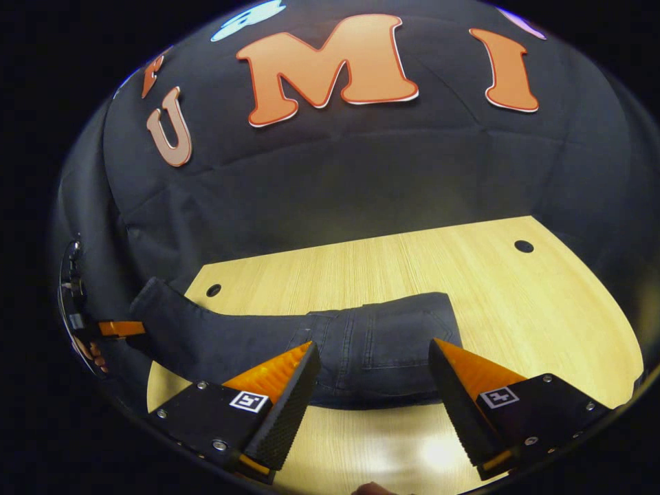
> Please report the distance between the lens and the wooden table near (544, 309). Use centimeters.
About 22.3 centimeters.
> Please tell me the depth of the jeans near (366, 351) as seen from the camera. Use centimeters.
26.5 centimeters, roughly.
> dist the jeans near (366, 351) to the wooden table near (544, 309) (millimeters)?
Approximately 315 millimeters.
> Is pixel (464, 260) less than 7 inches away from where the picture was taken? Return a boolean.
False
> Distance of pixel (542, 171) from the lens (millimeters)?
344 millimeters, roughly.
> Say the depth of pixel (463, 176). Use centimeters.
It's about 42.4 centimeters away.
